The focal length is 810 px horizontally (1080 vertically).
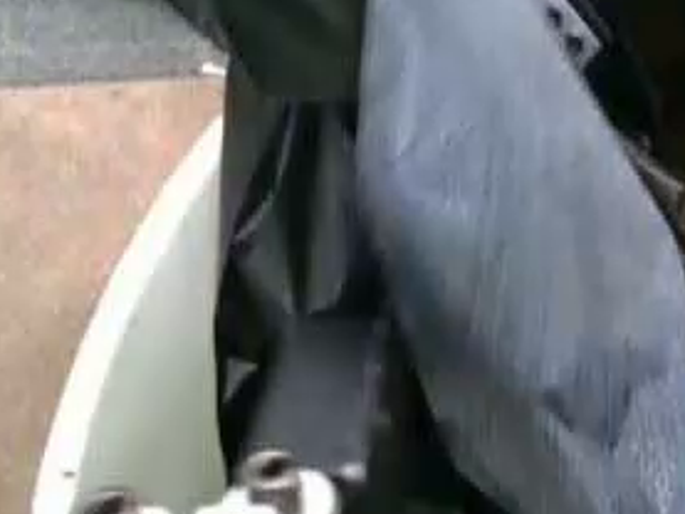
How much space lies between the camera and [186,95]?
0.820 meters

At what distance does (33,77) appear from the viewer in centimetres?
82.6

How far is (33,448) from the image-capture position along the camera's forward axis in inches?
24.19

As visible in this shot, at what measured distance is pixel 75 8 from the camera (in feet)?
2.891

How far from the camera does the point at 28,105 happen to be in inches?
31.43

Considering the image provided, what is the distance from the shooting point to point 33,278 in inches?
27.42
